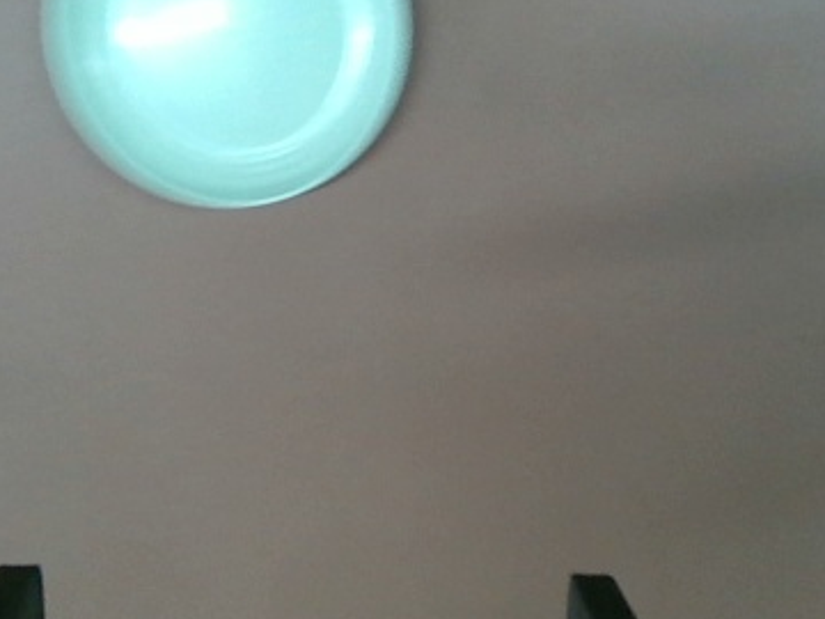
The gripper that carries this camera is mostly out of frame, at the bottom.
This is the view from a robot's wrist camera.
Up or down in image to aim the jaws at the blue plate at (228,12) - up
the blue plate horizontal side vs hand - left
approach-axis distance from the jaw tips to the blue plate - 37.0 centimeters
